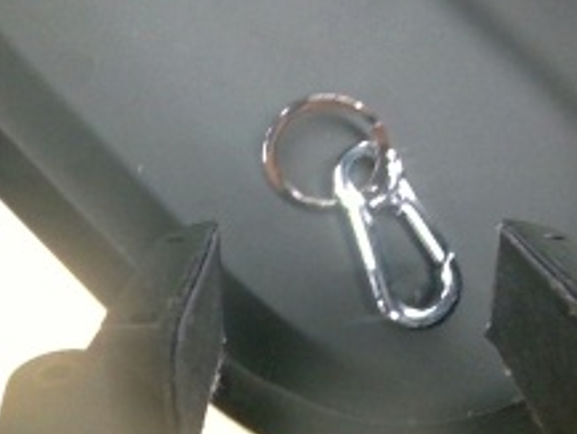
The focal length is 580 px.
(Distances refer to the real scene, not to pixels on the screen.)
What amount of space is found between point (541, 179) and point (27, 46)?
0.137m

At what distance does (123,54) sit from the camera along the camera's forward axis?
15.0cm

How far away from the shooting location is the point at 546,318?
8.3 cm

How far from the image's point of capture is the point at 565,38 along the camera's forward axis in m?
0.145

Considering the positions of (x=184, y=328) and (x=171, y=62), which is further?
(x=171, y=62)

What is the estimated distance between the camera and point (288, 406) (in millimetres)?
147

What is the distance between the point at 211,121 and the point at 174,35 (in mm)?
24

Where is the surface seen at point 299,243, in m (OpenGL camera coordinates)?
(0.003, -0.007, -0.150)

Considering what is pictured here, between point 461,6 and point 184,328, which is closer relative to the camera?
point 184,328

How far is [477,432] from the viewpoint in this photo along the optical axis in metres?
0.141

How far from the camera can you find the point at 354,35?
14.8 centimetres

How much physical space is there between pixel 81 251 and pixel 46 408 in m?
0.085

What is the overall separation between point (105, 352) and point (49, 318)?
0.301 feet

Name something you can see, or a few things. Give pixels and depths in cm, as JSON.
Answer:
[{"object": "black oval tray", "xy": [546, 33], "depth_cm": 14.6}, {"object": "silver carabiner clip", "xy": [397, 243], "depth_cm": 14.9}]

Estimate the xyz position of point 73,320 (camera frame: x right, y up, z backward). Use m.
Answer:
(-0.056, -0.027, -0.152)

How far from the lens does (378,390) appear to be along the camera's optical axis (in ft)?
0.495

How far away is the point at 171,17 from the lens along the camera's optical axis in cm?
15.0

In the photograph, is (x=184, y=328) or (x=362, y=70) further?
(x=362, y=70)
